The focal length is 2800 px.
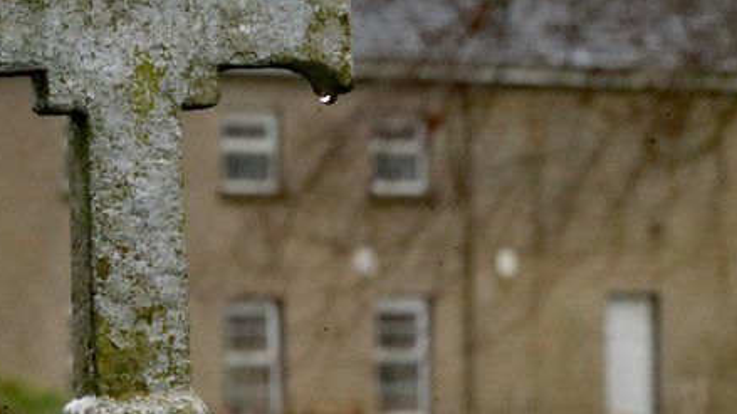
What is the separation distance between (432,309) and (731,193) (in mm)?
4225

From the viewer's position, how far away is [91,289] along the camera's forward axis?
172 inches

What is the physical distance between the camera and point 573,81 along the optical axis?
33041mm

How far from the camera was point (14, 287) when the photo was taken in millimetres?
30665

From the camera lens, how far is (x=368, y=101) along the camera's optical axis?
576 inches

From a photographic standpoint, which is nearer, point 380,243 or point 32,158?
point 380,243

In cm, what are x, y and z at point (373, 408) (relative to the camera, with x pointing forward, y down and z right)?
(3184, 229, 6)

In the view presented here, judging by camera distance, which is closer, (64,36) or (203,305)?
(64,36)

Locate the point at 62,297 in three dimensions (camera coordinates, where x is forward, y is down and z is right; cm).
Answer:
(3104, 101, -339)

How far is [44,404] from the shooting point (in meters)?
19.9

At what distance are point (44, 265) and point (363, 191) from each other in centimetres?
367

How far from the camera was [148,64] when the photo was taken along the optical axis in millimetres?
4436

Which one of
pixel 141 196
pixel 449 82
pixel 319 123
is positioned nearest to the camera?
pixel 141 196

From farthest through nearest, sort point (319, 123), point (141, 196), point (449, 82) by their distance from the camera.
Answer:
point (319, 123) → point (449, 82) → point (141, 196)

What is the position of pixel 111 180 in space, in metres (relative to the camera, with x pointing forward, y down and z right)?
(4.39, -0.04, -0.40)

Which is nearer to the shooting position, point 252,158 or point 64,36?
point 64,36

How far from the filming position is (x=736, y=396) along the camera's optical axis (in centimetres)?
3326

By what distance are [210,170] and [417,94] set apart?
1739 centimetres

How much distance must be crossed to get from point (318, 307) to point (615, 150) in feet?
14.5

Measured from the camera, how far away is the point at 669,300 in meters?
34.3

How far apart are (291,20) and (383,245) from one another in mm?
10622

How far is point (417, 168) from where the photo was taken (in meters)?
33.6

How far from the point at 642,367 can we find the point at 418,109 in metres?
20.4
